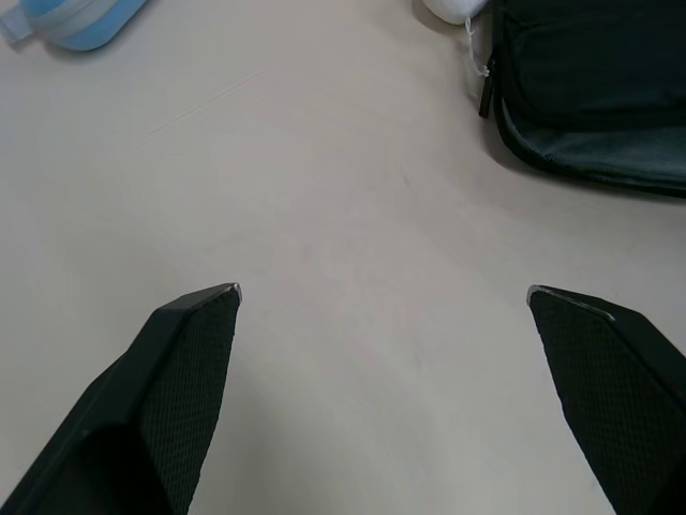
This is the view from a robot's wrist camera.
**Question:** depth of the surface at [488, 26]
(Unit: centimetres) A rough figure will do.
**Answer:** About 32 centimetres.

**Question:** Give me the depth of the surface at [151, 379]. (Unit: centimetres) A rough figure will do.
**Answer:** About 6 centimetres.

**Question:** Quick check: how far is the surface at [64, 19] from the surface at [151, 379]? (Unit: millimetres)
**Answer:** About 379 millimetres.

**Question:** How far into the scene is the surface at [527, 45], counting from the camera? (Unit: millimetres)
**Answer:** About 273 millimetres.

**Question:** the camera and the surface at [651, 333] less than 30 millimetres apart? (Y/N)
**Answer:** N.

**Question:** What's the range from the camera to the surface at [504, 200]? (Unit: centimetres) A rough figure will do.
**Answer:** About 26 centimetres.

